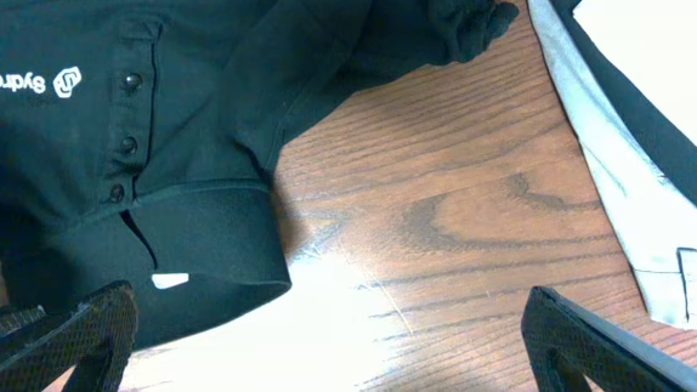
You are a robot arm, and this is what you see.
Up or down: where is the dark cloth seen at (193, 54) in the image relative to the white cloth seen at (668, 236)?
(A) up
(B) down
=> A
The dark cloth seen at (193, 54) stays put; if you carried the white cloth seen at (668, 236) there, would you move it right or left across the image?
(A) left
(B) right
=> A
